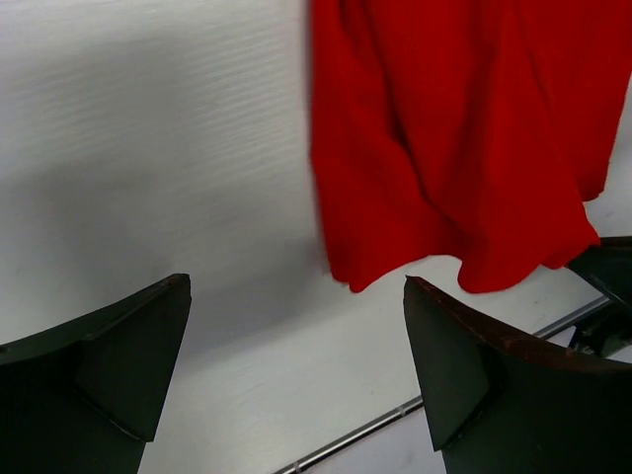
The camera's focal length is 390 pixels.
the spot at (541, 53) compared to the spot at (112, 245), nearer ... The spot at (112, 245)
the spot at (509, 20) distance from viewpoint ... 17 centimetres
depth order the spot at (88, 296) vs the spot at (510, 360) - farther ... The spot at (88, 296)
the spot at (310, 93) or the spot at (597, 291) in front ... The spot at (310, 93)
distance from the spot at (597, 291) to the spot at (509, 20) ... 31 centimetres
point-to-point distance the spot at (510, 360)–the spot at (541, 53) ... 18 centimetres
